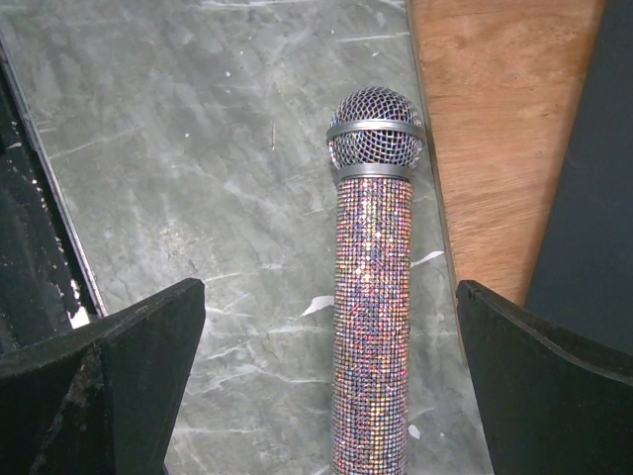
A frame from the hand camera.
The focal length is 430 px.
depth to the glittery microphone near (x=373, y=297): 0.20 meters.
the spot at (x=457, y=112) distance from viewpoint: 0.24 meters.
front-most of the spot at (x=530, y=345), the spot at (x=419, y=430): The spot at (x=530, y=345).
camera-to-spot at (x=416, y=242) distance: 0.25 meters.
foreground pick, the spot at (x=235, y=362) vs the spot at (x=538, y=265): The spot at (x=538, y=265).
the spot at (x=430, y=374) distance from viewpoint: 0.24 meters.
